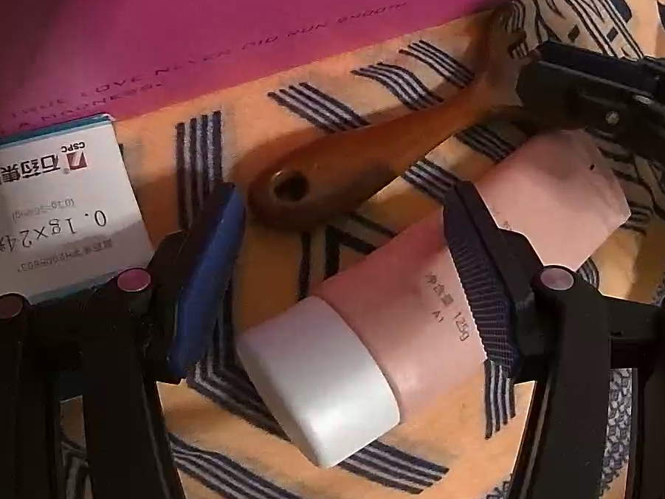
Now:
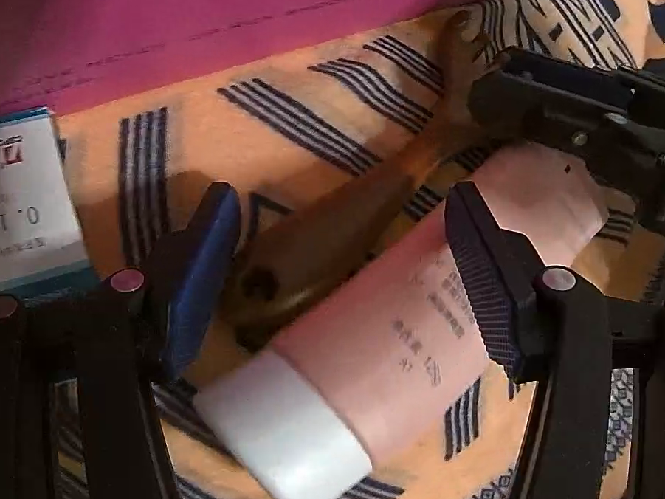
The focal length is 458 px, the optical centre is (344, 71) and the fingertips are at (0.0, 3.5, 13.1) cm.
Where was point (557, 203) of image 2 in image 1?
[585, 180]
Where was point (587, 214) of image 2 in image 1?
[610, 192]
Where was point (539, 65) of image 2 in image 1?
[571, 55]
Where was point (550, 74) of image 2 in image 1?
[582, 62]
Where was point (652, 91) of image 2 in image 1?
out of view
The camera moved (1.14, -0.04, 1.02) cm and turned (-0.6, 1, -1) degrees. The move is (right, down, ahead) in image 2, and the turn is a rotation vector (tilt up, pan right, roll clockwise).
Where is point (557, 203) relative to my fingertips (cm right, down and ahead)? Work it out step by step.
Same point in image 1: (585, 180)
Lens distortion: too large to triangulate
Estimated depth ≈ 13.9 cm
Right of the camera ≈ 7.2 cm
Down from the camera ≈ 4.5 cm
Offset = (right, down, depth) - fingertips = (7.2, 4.5, 13.9) - (0.0, 3.5, 13.1) = (7.2, 1.0, 0.8) cm
Between the fingers? no
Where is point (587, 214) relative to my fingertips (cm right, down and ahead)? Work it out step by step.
Same point in image 1: (610, 192)
Lens distortion: too large to triangulate
Estimated depth ≈ 14.1 cm
Right of the camera ≈ 8.7 cm
Down from the camera ≈ 5.1 cm
Offset = (right, down, depth) - fingertips = (8.7, 5.1, 14.1) - (0.0, 3.5, 13.1) = (8.7, 1.6, 1.0) cm
Between the fingers? no
